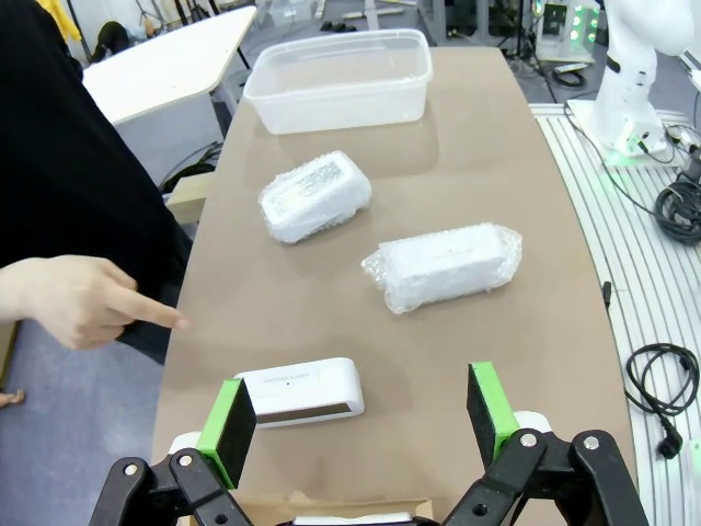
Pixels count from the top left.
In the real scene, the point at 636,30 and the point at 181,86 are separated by 108.9 centimetres, point to point.
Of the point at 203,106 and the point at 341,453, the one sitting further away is the point at 203,106.
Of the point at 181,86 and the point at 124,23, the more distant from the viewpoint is the point at 124,23.
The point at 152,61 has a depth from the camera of 110.1 centimetres.
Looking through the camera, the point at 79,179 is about 46.8 centimetres away.
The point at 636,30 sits 52.1 centimetres from the camera.
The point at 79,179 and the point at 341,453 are 51.1 centimetres apart.
